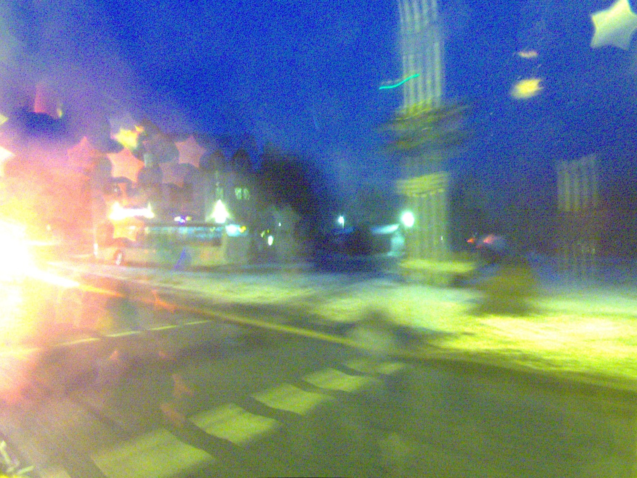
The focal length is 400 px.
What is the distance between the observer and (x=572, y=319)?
7117 mm

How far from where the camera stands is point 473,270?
1416 cm

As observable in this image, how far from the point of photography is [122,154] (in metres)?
44.4

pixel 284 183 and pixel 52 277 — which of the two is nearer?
pixel 52 277

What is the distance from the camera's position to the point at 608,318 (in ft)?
24.9

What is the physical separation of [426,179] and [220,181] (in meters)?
44.9

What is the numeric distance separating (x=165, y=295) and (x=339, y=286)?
5958mm

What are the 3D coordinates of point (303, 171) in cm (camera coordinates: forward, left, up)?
(2975, 111, 496)

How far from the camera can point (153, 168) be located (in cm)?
4557

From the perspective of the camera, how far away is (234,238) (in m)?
24.0

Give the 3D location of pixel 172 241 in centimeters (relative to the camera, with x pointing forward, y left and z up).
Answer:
(2523, 933, -17)

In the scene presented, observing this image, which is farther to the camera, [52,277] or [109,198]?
[109,198]

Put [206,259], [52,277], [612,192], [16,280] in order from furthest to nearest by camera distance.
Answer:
[612,192] → [206,259] → [52,277] → [16,280]

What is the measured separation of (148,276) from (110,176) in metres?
33.8

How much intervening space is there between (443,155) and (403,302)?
471 centimetres

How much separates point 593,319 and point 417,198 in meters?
4.13

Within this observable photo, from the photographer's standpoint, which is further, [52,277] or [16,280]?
[52,277]

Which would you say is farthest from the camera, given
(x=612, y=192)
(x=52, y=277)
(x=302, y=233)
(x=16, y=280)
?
(x=302, y=233)

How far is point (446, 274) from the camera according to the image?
14.8 meters

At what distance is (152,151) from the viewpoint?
4544cm

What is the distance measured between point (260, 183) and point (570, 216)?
2338 cm

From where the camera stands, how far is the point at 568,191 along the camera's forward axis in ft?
24.0

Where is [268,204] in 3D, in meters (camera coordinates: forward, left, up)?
(30.39, 3.82, 2.59)
